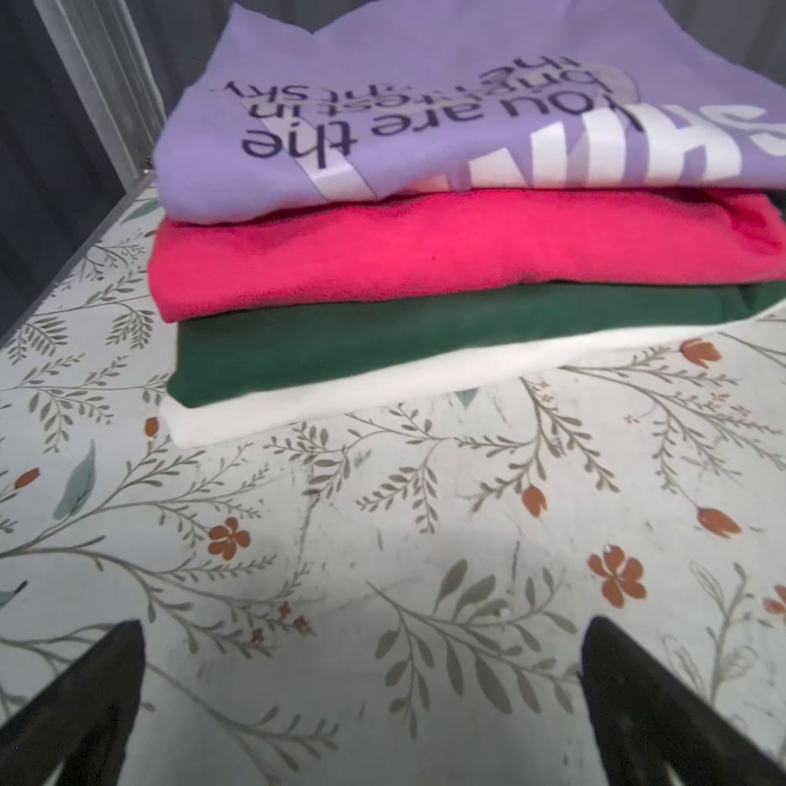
Query: How far vertically does the lavender t-shirt located at (563, 110) sit from the gripper's forward line, in the gripper's own frame (cm)? Return JSON. Positive means up.
Result: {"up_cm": 9.9}
Query: What lateral offset do the fingertips have to make up to be aligned with the lavender t-shirt located at (563, 110) (cm)? Return JSON. Positive means left.
Result: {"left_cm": -6.3}
Query: What's the range from the camera to the lavender t-shirt located at (563, 110) (cm)? Return JSON.
Result: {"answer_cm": 13.3}
